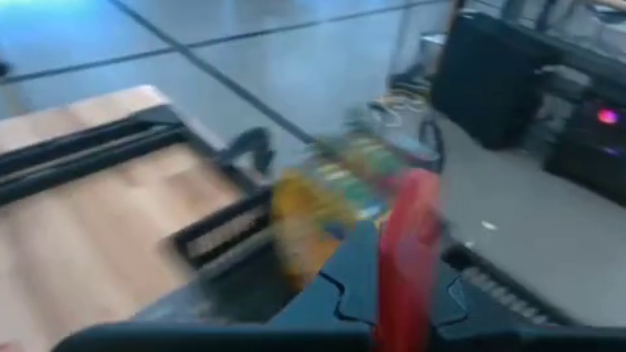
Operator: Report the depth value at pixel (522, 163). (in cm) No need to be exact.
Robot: 225
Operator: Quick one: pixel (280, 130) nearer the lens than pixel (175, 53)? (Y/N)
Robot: Y.
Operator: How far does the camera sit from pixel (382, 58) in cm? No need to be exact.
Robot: 317
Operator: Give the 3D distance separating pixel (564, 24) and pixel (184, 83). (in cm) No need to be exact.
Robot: 241
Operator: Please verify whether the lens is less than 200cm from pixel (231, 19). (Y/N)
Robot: N.
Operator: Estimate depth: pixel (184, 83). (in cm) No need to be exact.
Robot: 255
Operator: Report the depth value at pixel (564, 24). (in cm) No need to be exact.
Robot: 257
